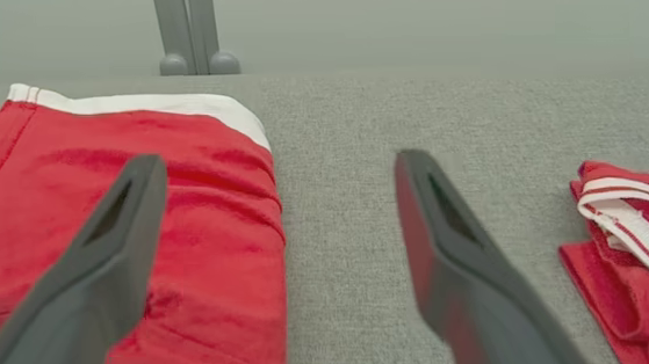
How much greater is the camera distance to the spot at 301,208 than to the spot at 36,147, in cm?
4.9 centimeters.

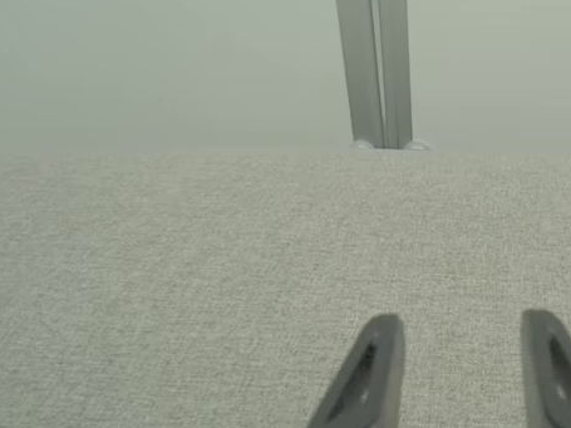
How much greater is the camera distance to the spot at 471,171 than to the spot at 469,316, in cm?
14.0 centimeters.

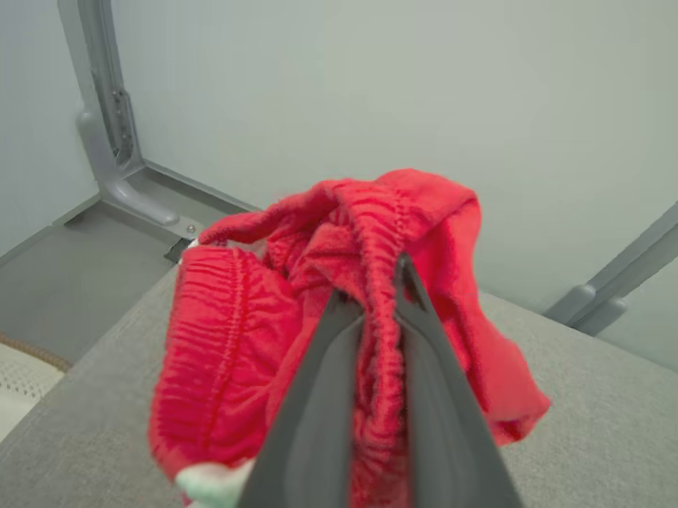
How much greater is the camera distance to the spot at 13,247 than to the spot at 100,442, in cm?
37.5 centimeters.

